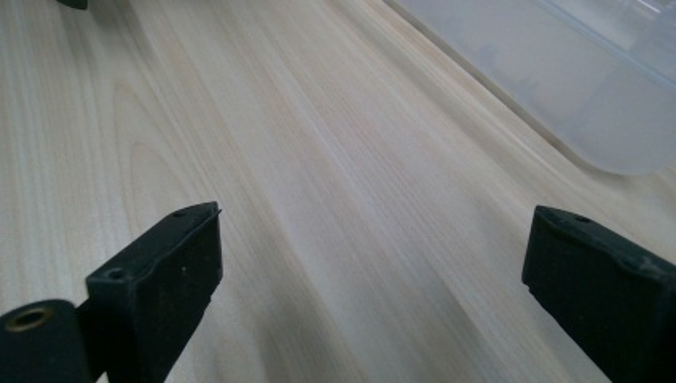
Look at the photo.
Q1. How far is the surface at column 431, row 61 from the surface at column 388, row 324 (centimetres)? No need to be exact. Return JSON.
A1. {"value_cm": 13}

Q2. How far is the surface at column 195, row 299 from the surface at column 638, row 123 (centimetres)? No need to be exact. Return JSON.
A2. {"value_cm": 15}

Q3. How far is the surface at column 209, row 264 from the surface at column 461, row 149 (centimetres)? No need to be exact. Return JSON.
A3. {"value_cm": 12}

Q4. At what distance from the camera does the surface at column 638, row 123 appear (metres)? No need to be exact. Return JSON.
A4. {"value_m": 0.12}

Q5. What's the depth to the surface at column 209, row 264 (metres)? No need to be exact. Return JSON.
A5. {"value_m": 0.08}

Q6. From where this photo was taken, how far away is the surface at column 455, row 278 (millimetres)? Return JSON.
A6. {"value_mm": 125}

